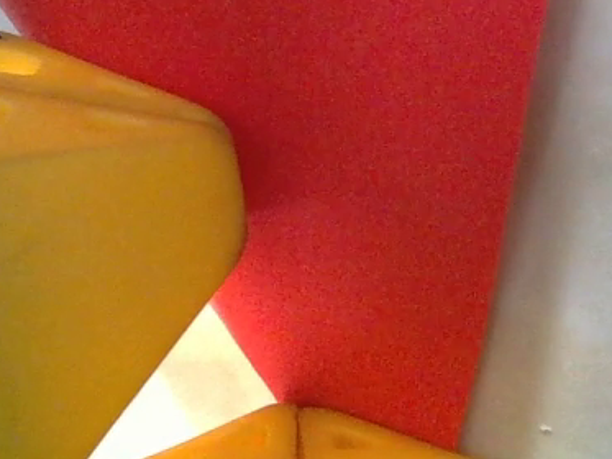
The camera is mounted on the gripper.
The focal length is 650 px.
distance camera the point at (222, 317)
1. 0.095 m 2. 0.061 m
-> 1
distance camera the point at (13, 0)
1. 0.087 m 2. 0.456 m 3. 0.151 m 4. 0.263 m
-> 1
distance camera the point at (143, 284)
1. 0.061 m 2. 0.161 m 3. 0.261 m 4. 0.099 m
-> 1
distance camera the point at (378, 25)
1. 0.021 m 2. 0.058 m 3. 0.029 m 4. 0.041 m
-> 2
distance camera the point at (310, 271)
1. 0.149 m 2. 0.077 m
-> 2
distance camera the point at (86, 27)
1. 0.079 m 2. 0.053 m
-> 1
